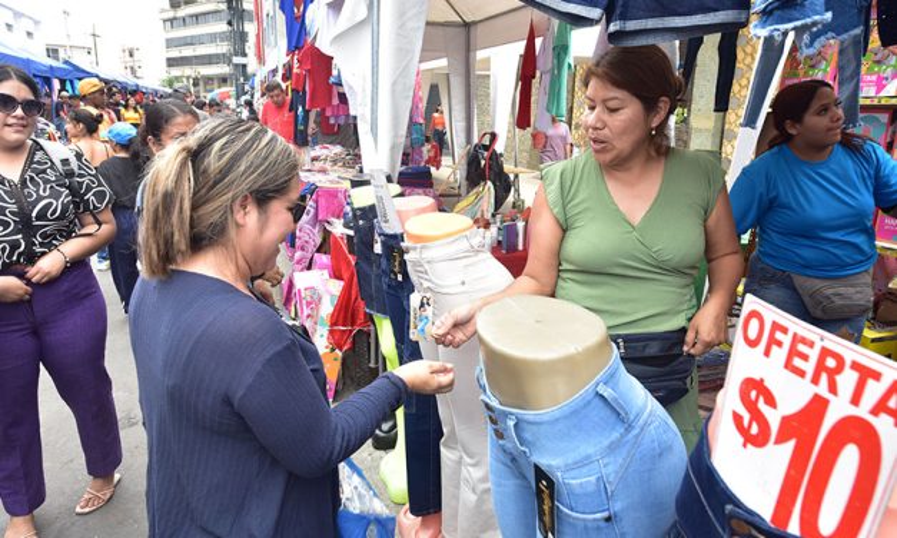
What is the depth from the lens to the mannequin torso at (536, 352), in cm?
83.0
